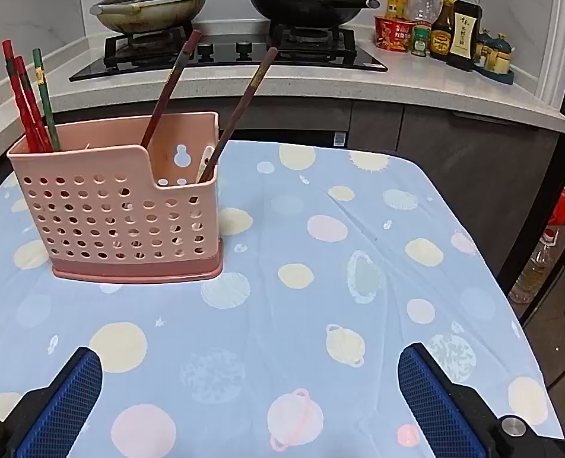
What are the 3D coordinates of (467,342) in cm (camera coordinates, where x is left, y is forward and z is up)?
(-17.4, 30.1, -10.3)

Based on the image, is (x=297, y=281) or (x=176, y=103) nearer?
(x=297, y=281)

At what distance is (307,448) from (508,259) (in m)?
1.148

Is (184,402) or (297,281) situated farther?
(297,281)

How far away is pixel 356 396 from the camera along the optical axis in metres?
0.259

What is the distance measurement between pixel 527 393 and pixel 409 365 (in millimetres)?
264

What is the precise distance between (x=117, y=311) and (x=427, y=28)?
1.177 m

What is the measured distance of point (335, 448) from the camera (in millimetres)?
225

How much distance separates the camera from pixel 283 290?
34.0 cm

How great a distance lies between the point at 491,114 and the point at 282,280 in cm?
71.2

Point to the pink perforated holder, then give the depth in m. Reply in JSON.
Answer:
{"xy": [124, 218], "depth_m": 0.292}

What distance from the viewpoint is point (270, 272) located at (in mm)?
358

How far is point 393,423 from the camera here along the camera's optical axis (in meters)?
0.241

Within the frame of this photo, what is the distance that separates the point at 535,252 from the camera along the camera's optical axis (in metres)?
1.147

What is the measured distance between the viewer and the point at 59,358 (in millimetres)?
259

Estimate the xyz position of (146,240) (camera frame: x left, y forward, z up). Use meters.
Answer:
(0.120, 0.311, -0.010)

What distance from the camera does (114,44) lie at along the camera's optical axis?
0.815 meters

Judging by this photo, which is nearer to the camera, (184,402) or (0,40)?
(184,402)
